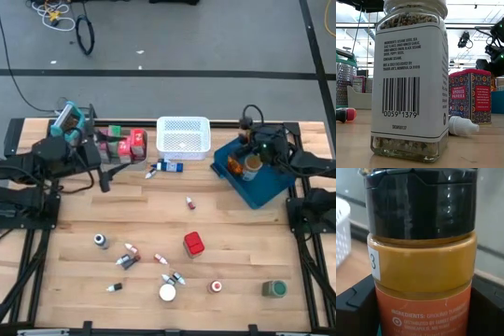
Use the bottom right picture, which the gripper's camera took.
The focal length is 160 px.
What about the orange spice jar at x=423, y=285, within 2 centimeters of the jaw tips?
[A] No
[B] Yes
A
